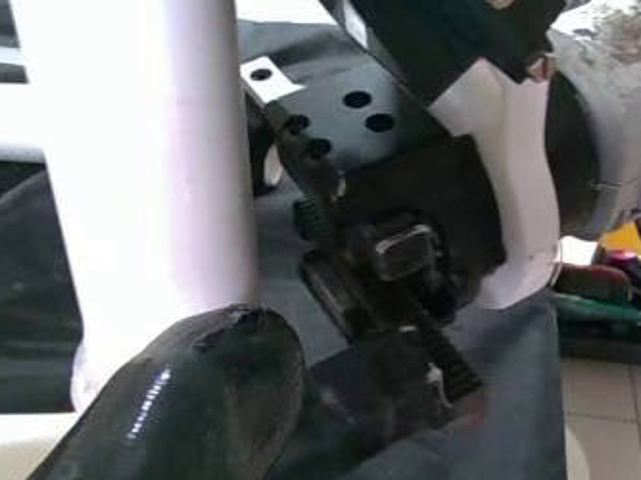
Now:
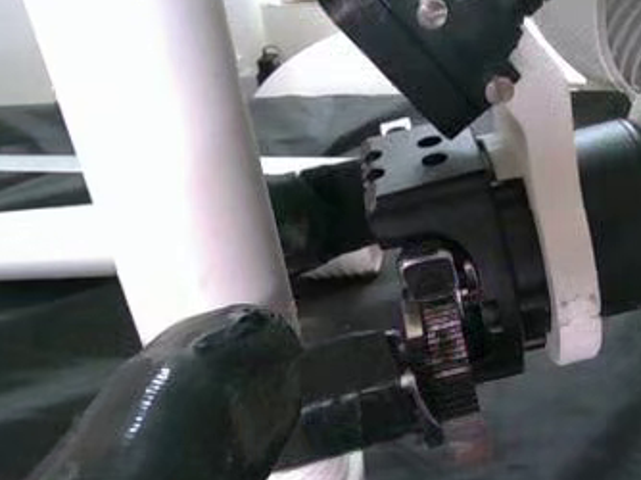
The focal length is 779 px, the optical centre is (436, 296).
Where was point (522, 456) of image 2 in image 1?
hidden
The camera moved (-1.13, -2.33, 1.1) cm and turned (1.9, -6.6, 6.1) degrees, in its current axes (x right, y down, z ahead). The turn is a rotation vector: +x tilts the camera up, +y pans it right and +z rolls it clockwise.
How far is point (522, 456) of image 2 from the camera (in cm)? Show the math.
Same point in image 1: hidden, so can't triangulate
Depth ≈ 29.9 cm
